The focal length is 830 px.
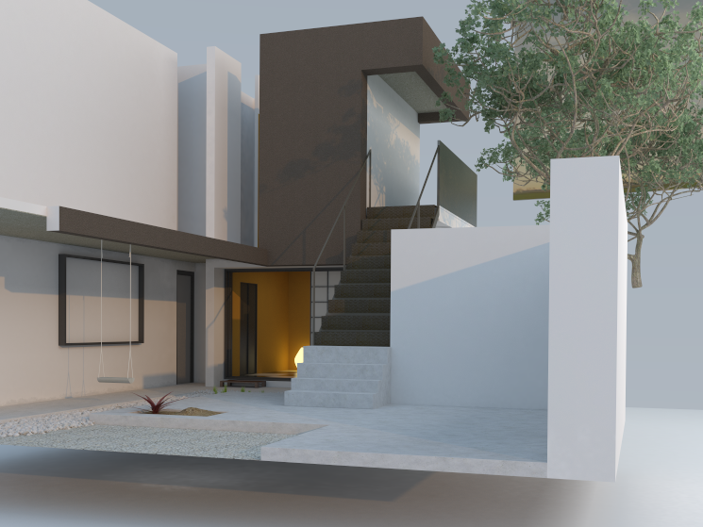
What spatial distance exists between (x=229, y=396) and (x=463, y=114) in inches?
294

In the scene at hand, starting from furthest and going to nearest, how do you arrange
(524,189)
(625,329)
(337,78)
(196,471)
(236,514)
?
(524,189), (337,78), (196,471), (625,329), (236,514)

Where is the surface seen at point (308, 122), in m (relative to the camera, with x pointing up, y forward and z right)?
(2.25, 13.61, -0.69)

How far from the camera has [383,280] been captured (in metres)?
12.0

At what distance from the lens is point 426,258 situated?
10.6 meters

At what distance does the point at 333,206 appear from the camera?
13366mm

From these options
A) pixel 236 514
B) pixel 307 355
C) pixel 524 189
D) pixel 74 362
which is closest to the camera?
pixel 236 514

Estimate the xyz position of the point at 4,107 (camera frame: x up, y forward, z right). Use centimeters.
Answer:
(198, 1098, -442)

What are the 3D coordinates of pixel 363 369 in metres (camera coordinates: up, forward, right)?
(-1.33, 10.39, 0.15)

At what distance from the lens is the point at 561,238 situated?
6.12 metres

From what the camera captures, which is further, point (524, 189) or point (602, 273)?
point (524, 189)

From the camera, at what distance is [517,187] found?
24.8m

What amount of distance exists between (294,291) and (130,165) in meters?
4.86

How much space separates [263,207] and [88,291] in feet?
10.2

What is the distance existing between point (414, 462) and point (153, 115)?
9.61 meters

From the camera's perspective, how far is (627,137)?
39.3 ft

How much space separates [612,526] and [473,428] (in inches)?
63.5

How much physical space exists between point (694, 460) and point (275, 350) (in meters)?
8.48

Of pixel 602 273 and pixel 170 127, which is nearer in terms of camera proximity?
pixel 602 273

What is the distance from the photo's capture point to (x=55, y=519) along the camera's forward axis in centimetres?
736

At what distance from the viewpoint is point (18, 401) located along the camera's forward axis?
35.9 ft

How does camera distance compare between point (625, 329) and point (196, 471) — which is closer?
point (625, 329)

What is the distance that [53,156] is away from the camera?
1182 centimetres
